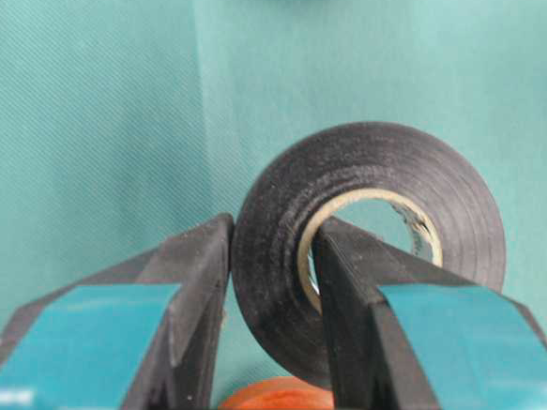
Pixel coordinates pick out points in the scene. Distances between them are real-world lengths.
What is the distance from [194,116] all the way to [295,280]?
0.110m

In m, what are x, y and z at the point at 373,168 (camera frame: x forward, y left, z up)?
(0.139, -0.023, 0.008)

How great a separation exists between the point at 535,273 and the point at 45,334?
221mm

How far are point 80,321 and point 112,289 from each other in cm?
1.4

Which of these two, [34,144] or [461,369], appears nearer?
[461,369]

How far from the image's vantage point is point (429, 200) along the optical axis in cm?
13.8

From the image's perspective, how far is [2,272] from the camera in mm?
216

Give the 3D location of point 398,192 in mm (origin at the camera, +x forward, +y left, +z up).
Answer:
(137, -28, 3)

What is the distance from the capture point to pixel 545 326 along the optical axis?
248 millimetres

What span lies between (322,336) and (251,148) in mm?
108

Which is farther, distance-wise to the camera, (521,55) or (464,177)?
(521,55)

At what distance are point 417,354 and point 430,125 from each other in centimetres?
18.3

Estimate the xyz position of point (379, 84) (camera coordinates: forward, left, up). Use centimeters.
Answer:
(24.3, -4.3, 4.9)

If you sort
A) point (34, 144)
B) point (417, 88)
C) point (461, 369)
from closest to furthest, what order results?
point (461, 369), point (34, 144), point (417, 88)

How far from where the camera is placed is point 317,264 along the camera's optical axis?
0.141m

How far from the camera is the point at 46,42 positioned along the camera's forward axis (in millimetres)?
223

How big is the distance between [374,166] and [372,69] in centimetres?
11.5

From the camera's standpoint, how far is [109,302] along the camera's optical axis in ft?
0.287

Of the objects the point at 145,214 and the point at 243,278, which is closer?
the point at 243,278

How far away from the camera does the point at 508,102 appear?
0.251 m

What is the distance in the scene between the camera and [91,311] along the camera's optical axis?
8.4 centimetres

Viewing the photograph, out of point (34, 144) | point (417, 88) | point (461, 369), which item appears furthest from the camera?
point (417, 88)

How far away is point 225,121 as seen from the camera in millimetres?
232
